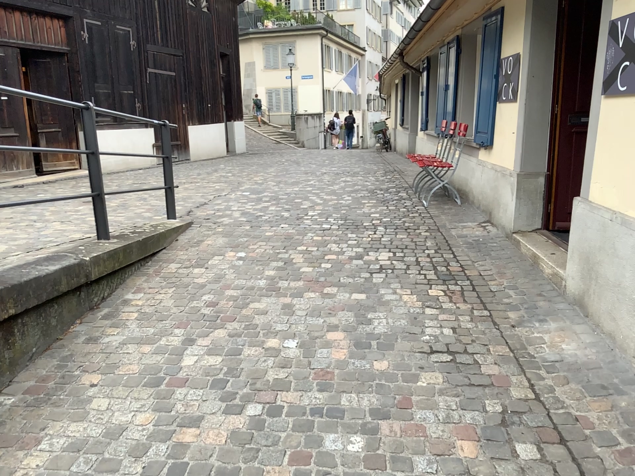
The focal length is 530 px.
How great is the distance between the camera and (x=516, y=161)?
4324mm

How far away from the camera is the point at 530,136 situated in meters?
4.27

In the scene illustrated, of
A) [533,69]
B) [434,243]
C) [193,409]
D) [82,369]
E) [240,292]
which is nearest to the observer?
[193,409]

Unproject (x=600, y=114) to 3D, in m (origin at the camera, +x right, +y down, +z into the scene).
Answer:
(1.51, -0.65, 2.76)

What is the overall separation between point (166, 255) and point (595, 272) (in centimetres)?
315

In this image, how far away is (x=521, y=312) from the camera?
3.17 m

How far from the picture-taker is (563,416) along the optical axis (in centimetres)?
222

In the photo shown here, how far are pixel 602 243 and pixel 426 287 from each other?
119 centimetres

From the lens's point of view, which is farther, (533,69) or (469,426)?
(533,69)

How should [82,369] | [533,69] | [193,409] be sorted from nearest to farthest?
[193,409]
[82,369]
[533,69]

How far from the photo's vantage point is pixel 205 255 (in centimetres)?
440

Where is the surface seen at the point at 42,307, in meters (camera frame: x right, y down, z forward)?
(-1.49, 0.38, 2.92)

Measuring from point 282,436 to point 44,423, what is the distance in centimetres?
103

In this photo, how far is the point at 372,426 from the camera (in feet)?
7.22

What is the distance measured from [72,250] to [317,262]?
179 cm

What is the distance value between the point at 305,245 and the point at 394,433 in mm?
2658

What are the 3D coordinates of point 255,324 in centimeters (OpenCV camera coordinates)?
(-34, 52, 314)

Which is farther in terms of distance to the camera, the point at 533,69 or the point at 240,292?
the point at 533,69

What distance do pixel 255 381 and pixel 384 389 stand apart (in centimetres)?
62

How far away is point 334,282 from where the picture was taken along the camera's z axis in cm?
378

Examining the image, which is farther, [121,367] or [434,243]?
[434,243]

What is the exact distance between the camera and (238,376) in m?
2.59

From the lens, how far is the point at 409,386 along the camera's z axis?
2.48 meters
